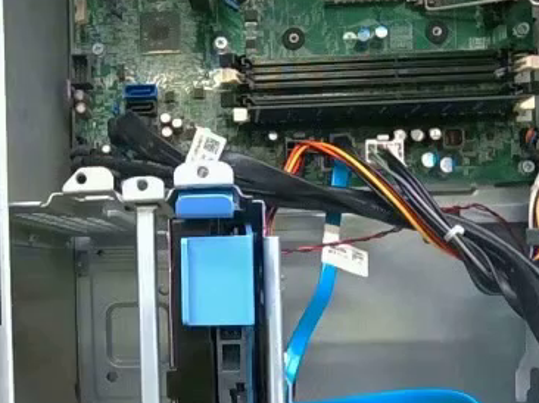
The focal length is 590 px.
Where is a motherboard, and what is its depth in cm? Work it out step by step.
Position in the image: (268, 28)
Opposite edges: (74, 47), (533, 47)
Size in the image = 533 − 74 = 459 px
Physical size ≈ 24.2 cm
Depth = focal length × physical size ÷ size in the image = 590 × 24.2 ÷ 459 = 31.1 cm
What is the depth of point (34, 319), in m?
0.253
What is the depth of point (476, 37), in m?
0.304
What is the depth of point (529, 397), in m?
0.262
